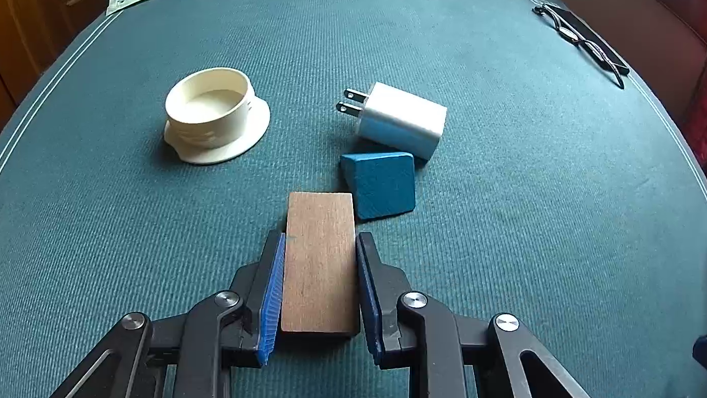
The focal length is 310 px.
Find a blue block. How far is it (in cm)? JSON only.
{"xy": [381, 179], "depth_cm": 13.8}
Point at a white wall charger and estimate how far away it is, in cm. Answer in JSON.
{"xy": [394, 118], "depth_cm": 15.2}
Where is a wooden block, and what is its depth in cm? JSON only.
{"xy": [321, 259], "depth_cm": 11.2}
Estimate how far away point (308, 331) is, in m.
0.09
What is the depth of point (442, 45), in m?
0.24
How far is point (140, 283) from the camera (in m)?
0.12
